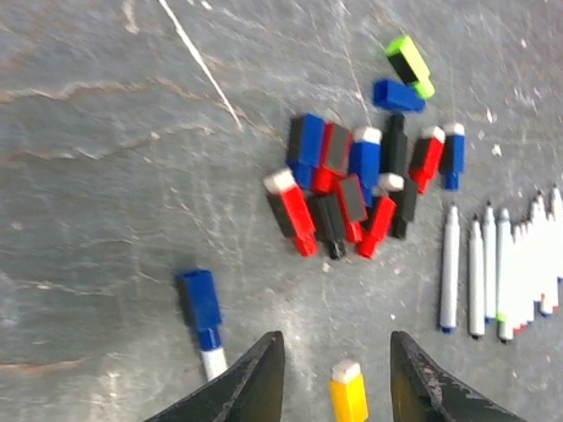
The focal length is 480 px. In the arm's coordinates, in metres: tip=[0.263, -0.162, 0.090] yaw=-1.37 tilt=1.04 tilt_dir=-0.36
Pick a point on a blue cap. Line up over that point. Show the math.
Blue cap: at (201, 301)
Spot straight below the gripper: (227, 319)
Gap right in the image ≈ -0.013 m
Gap up in the image ≈ 0.009 m
Image right, in the arm's axes = (cos(yaw), sin(yaw)) = (cos(-1.37), sin(-1.37)) = (0.199, -0.980)
Image up, in the arm's axes = (-sin(yaw), cos(yaw)) = (0.980, 0.199)
Move = gap right × image right + gap up × image up = -0.013 × (0.199, -0.980) + 0.009 × (0.980, 0.199) = (0.006, 0.015) m
New position = tip + move = (0.263, -0.162) + (0.006, 0.015) = (0.269, -0.147) m
Length of the move = √(0.006² + 0.015²) = 0.016 m
Already lined up (within 0.02 m)? 0.016 < 0.02, so yes
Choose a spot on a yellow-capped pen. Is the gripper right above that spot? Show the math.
Yellow-capped pen: at (348, 384)
Spot straight below the gripper: (227, 319)
Gap right in the image ≈ 0.047 m
Gap up in the image ≈ -0.032 m
Image right, in the arm's axes = (cos(yaw), sin(yaw)) = (cos(-1.37), sin(-1.37)) = (0.199, -0.980)
Image up, in the arm's axes = (-sin(yaw), cos(yaw)) = (0.980, 0.199)
Move = gap right × image right + gap up × image up = 0.047 × (0.199, -0.980) + (-0.032) × (0.980, 0.199) = (-0.022, -0.052) m
New position = tip + move = (0.263, -0.162) + (-0.022, -0.052) = (0.241, -0.214) m
Length of the move = √((-0.022)² + (-0.052)²) = 0.056 m
Lined up (within 0.02 m)? 0.056 ≥ 0.02, so no
